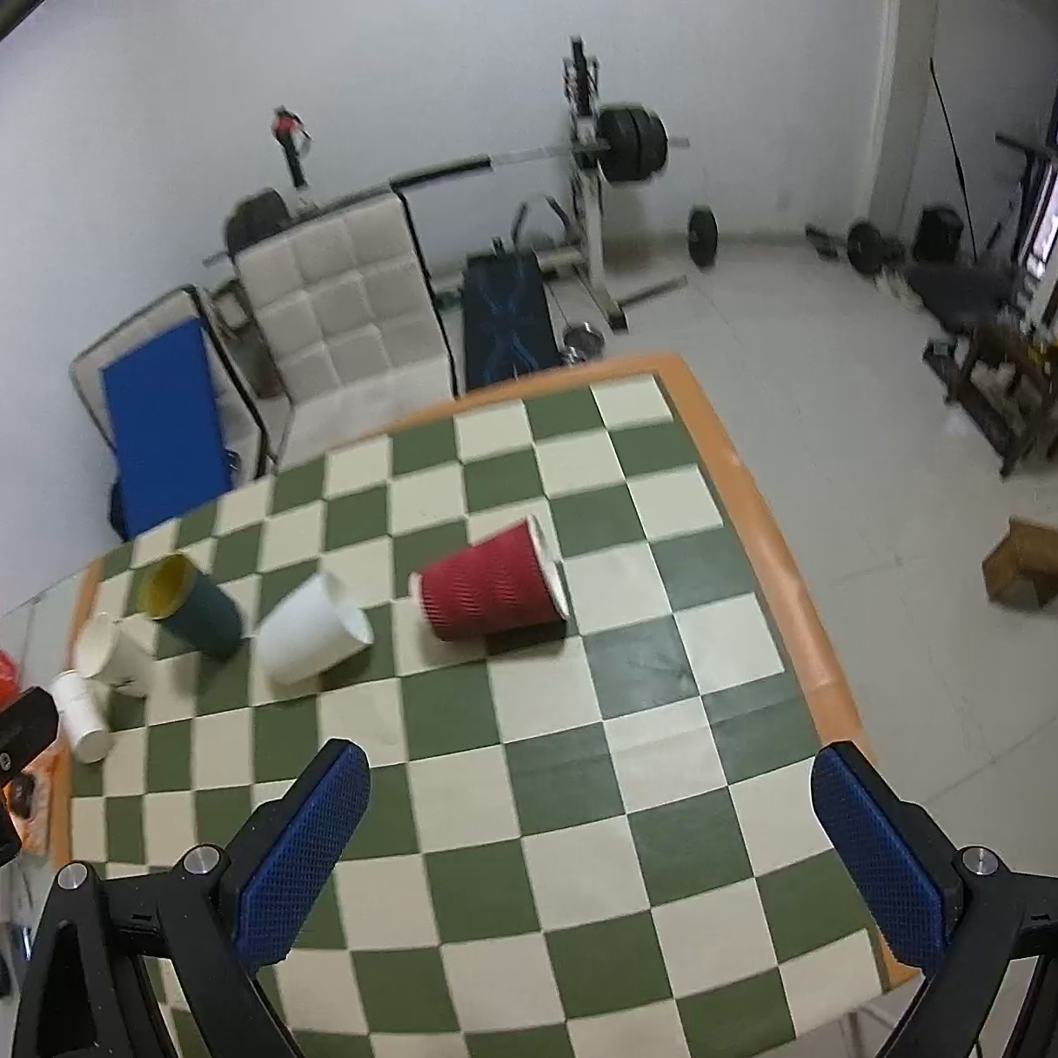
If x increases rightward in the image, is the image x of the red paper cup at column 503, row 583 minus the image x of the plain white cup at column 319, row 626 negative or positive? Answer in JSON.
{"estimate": "positive"}
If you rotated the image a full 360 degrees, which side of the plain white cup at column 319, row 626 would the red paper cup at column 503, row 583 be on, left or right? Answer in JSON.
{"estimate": "right"}
